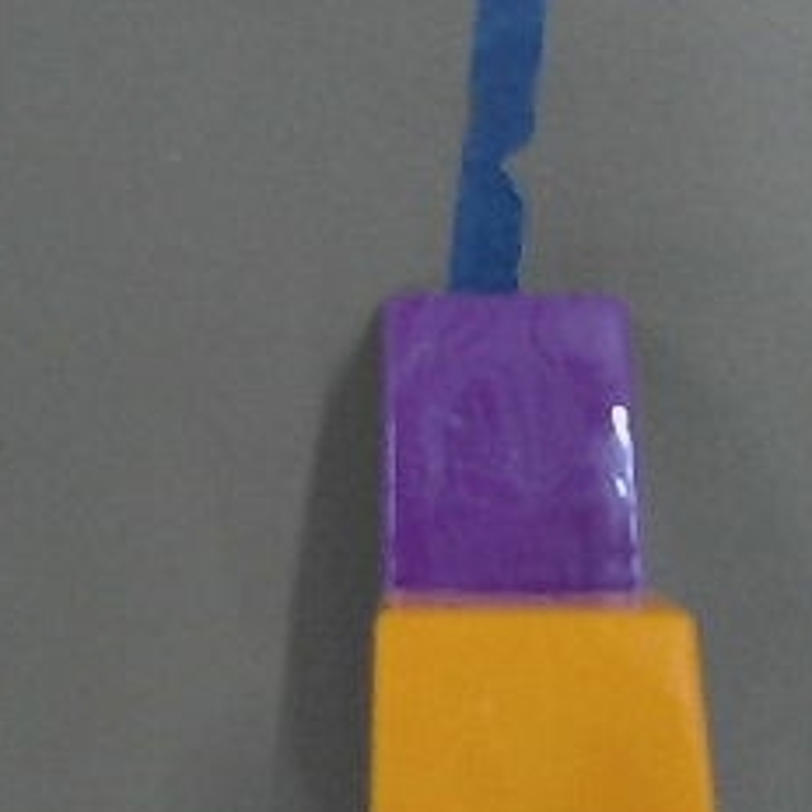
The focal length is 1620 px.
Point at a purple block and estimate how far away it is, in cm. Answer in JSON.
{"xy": [512, 495], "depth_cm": 19.5}
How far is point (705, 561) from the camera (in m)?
0.222
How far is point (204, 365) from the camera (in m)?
0.223
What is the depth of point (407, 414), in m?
0.199
